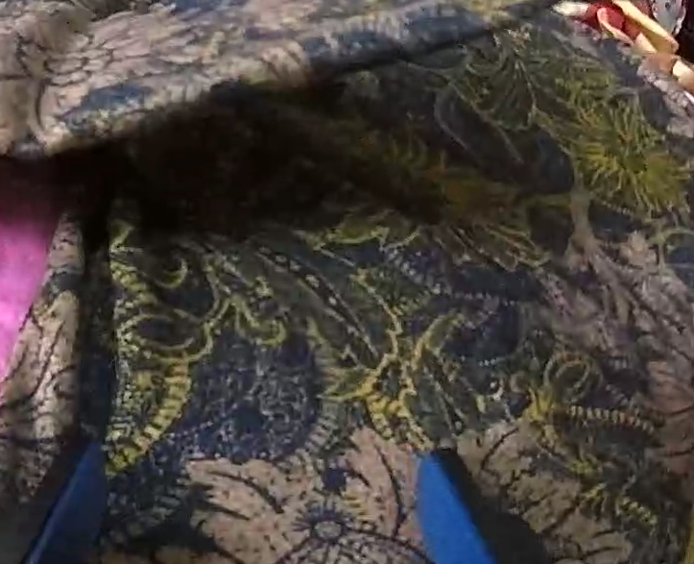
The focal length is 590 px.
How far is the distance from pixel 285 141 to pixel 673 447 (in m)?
0.171

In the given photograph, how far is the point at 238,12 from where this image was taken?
0.546ft

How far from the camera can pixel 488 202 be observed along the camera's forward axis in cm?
22.7

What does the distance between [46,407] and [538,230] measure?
0.637 ft

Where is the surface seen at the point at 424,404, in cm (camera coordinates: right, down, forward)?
(2.1, 3.2, 15.0)

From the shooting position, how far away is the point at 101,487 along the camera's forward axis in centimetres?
9.7

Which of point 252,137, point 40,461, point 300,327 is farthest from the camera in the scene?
point 252,137

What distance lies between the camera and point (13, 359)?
11.1 cm

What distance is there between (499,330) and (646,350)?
7.3 centimetres

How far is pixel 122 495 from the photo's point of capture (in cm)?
10.6

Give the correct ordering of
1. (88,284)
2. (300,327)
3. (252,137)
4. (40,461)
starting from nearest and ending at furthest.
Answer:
(40,461) < (88,284) < (300,327) < (252,137)

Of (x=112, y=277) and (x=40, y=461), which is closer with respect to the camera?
(x=40, y=461)

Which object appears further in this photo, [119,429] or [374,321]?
[374,321]

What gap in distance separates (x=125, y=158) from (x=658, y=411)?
0.195m

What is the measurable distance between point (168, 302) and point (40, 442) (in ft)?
0.169

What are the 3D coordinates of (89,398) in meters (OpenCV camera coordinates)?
(-0.054, 0.025, 0.115)

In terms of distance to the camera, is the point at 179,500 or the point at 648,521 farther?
the point at 648,521

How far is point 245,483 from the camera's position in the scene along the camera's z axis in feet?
0.386

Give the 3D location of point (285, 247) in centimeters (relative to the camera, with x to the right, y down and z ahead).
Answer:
(-1.8, -1.0, 17.3)

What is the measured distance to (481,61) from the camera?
0.937 feet

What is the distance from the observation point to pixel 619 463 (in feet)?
0.524

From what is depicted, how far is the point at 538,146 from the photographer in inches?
10.91

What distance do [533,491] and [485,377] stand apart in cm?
3.6
